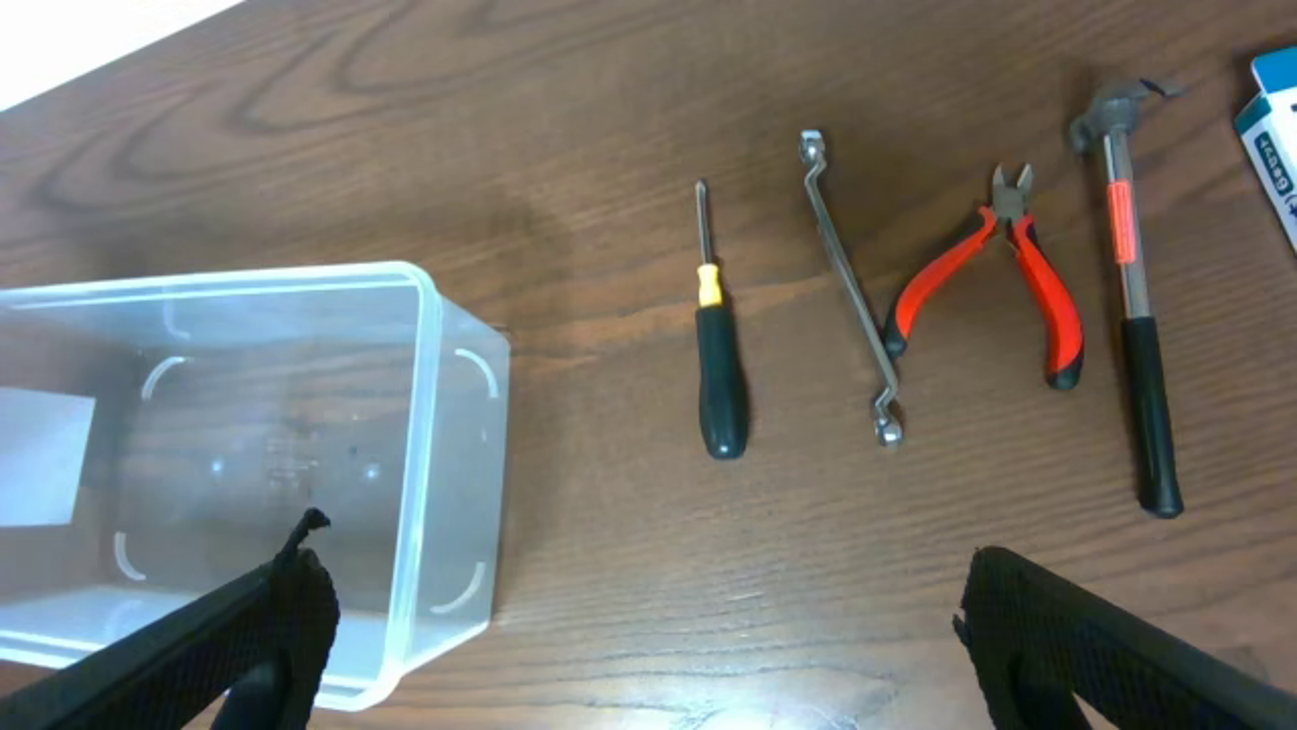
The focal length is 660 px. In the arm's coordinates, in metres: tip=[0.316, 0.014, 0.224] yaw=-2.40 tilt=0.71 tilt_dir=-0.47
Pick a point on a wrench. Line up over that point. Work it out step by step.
Wrench: pixel (888, 432)
Where the gripper would land: (785, 543)
Gap right in the image ~ 0.049 m
Gap up in the image ~ 0.050 m
Image right, in the arm's axes = (cos(yaw), sin(yaw)) = (cos(-2.40), sin(-2.40)) = (-0.737, -0.675)
Image up, in the arm's axes = (-sin(yaw), cos(yaw)) = (0.675, -0.737)
Move = gap right * image right + gap up * image up = 0.049 * (-0.737, -0.675) + 0.050 * (0.675, -0.737) = (-0.002, -0.070) m
Goal = tip + move = (0.316, 0.014) + (-0.002, -0.070) = (0.314, -0.056) m
Length of the move = sqrt((-0.002)**2 + (-0.070)**2) = 0.070 m
Lined up before moving (within 0.02 m)? 0.070 >= 0.02, so no
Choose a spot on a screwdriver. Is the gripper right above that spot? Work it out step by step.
Screwdriver: pixel (722, 388)
Where the gripper would land: (785, 543)
Gap right in the image ~ -0.026 m
Gap up in the image ~ 0.072 m
Image right, in the arm's axes = (cos(yaw), sin(yaw)) = (cos(-2.40), sin(-2.40)) = (-0.737, -0.675)
Image up, in the arm's axes = (-sin(yaw), cos(yaw)) = (0.675, -0.737)
Move = gap right * image right + gap up * image up = -0.026 * (-0.737, -0.675) + 0.072 * (0.675, -0.737) = (0.068, -0.036) m
Goal = tip + move = (0.316, 0.014) + (0.068, -0.036) = (0.384, -0.022) m
Length of the move = sqrt(0.068**2 + (-0.036)**2) = 0.077 m
Lined up (within 0.02 m)? 0.077 >= 0.02, so no
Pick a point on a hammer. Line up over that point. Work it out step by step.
Hammer: pixel (1105, 124)
Where the gripper would land: (785, 543)
Gap right in the image ~ 0.144 m
Gap up in the image ~ 0.175 m
Image right, in the arm's axes = (cos(yaw), sin(yaw)) = (cos(-2.40), sin(-2.40)) = (-0.737, -0.675)
Image up, in the arm's axes = (-sin(yaw), cos(yaw)) = (0.675, -0.737)
Move = gap right * image right + gap up * image up = 0.144 * (-0.737, -0.675) + 0.175 * (0.675, -0.737) = (0.012, -0.226) m
Goal = tip + move = (0.316, 0.014) + (0.012, -0.226) = (0.328, -0.212) m
Length of the move = sqrt(0.012**2 + (-0.226)**2) = 0.226 m
Lined up before moving (within 0.02 m)? 0.226 >= 0.02, so no
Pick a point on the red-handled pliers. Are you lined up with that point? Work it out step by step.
Red-handled pliers: pixel (1006, 209)
Where the gripper would land: (785, 543)
Gap right in the image ~ 0.107 m
Gap up in the image ~ 0.151 m
Image right, in the arm's axes = (cos(yaw), sin(yaw)) = (cos(-2.40), sin(-2.40)) = (-0.737, -0.675)
Image up, in the arm's axes = (-sin(yaw), cos(yaw)) = (0.675, -0.737)
Move = gap right * image right + gap up * image up = 0.107 * (-0.737, -0.675) + 0.151 * (0.675, -0.737) = (0.023, -0.184) m
Goal = tip + move = (0.316, 0.014) + (0.023, -0.184) = (0.339, -0.170) m
Length of the move = sqrt(0.023**2 + (-0.184)**2) = 0.185 m
Lined up (within 0.02 m)? 0.185 >= 0.02, so no
